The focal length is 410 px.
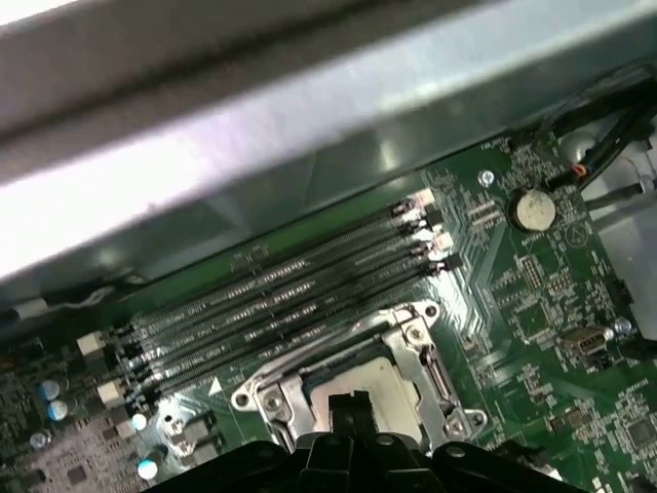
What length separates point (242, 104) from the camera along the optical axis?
0.036 metres

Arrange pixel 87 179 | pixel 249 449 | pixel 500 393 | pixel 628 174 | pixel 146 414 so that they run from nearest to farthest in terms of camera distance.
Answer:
1. pixel 87 179
2. pixel 249 449
3. pixel 146 414
4. pixel 500 393
5. pixel 628 174

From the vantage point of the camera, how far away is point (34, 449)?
0.169 meters

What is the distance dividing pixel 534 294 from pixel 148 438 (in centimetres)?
18.9

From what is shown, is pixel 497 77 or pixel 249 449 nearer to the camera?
pixel 497 77

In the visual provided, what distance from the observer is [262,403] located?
0.174 metres

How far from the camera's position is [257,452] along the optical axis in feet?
0.341

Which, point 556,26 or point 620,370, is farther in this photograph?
point 620,370

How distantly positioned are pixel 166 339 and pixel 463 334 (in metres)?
0.135

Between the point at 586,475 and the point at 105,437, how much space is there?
0.224 m

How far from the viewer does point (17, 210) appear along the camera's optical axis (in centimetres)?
3.4

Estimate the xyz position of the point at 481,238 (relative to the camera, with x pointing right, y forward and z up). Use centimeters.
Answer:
(7.5, 19.5, 0.6)

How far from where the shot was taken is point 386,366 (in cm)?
17.9

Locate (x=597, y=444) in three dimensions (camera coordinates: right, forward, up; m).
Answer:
(0.133, 0.197, -0.095)

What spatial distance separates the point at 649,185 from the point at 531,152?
77 mm

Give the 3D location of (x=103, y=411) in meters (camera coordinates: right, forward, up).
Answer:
(-0.096, 0.173, -0.069)

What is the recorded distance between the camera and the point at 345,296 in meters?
0.185

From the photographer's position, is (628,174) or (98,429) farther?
(628,174)

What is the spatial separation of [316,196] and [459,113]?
0.062 metres

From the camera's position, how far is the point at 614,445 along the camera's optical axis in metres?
0.198

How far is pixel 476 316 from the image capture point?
19.3cm

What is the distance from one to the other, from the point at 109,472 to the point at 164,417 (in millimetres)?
32

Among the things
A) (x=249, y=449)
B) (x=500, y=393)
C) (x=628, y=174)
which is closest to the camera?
(x=249, y=449)
